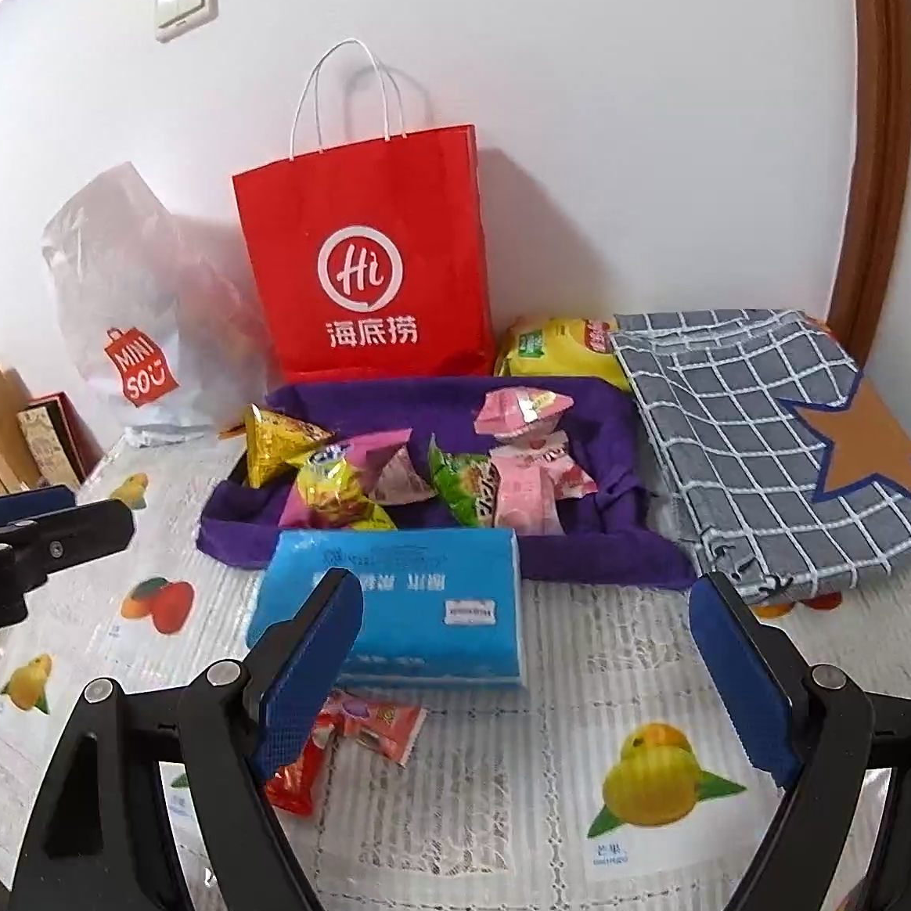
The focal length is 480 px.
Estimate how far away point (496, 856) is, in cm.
17.2
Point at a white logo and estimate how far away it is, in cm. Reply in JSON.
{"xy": [366, 266], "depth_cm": 39.7}
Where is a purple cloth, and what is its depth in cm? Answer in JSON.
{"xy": [605, 545], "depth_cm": 29.8}
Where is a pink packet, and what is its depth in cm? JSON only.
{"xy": [514, 414], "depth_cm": 38.2}
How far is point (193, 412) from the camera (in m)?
0.435
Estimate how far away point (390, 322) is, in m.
0.431
